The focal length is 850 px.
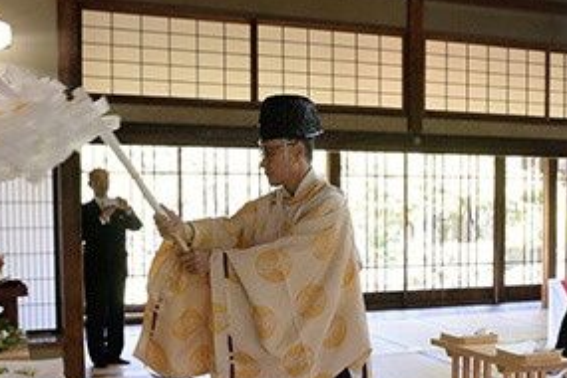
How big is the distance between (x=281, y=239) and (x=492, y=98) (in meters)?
7.25

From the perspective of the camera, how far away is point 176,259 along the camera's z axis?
2.73 metres

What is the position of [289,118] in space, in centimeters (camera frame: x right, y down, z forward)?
(3, -24, 296)

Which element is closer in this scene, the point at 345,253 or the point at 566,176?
the point at 345,253

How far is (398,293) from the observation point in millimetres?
10656

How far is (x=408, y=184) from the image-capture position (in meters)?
11.0

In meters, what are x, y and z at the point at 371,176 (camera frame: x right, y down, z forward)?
(1.13, -0.17, 10.90)

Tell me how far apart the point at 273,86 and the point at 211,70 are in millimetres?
616

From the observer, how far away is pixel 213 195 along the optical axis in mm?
10404

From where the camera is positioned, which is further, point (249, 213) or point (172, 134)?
point (172, 134)

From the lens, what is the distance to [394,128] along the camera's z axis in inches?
349

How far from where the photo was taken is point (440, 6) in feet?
29.4

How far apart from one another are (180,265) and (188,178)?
25.0 ft

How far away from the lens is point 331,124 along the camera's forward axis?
28.4ft

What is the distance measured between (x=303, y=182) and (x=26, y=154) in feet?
4.54

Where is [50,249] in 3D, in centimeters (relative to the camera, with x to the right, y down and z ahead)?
(-195, 53, 756)

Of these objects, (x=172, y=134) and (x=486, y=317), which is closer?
(x=172, y=134)

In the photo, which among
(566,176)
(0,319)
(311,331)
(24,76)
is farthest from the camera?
(566,176)

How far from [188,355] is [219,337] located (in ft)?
0.60

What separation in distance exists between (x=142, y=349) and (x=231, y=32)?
5.88m

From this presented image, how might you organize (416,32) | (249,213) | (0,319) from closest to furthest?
1. (249,213)
2. (0,319)
3. (416,32)

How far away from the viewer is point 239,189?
10.5 m

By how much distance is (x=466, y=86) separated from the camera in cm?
938
